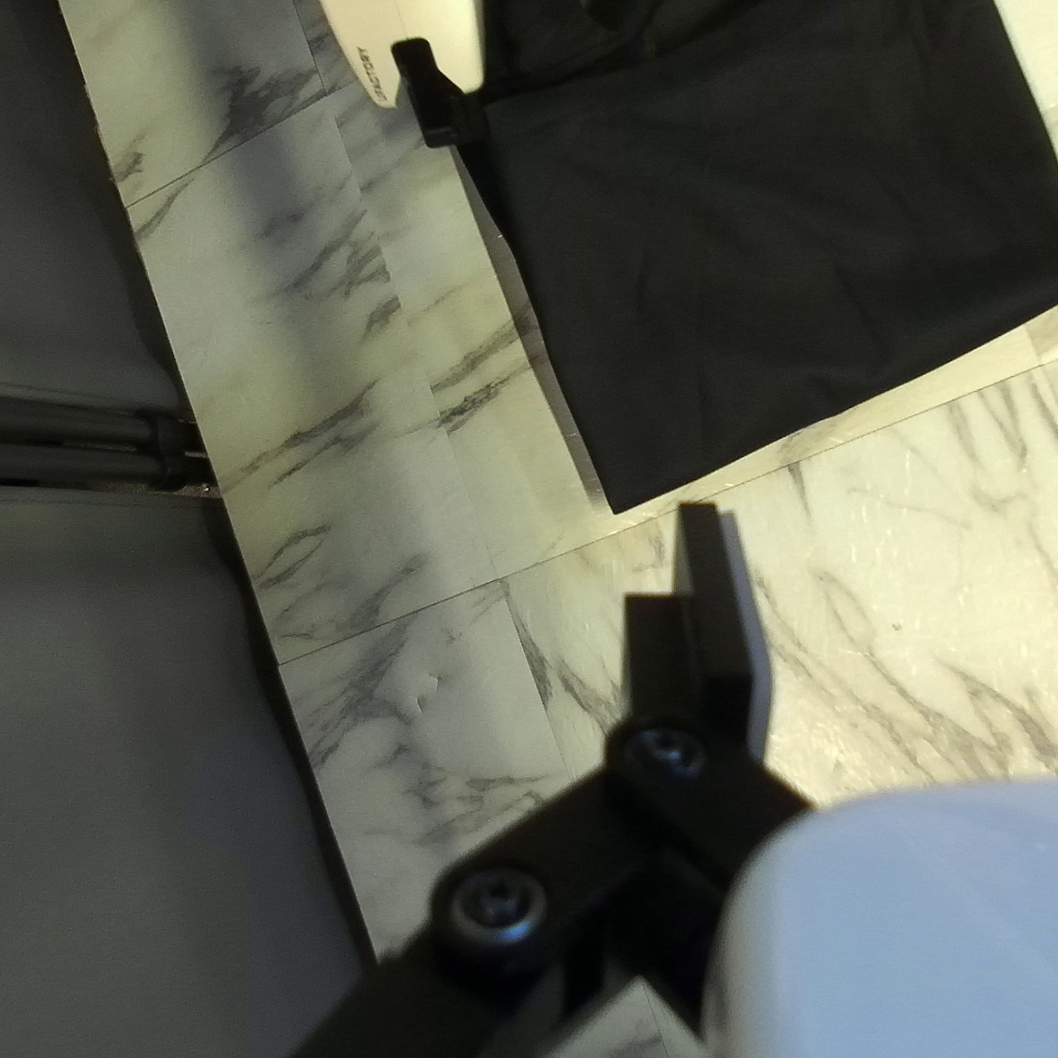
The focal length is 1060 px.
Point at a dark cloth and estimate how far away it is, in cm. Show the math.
Location: (774, 185)
Opposite edges: (522, 270), (1016, 64)
Size in the image = sqrt((1016 - 522)^2 + (270 - 64)^2) = 535 px
Physical size ≈ 26.7 cm
Depth = focal length * physical size / size in the image = 1060 * 26.7 / 535 = 52.9 cm
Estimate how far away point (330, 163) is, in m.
0.634
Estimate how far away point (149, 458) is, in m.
0.640
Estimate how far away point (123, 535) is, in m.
0.602
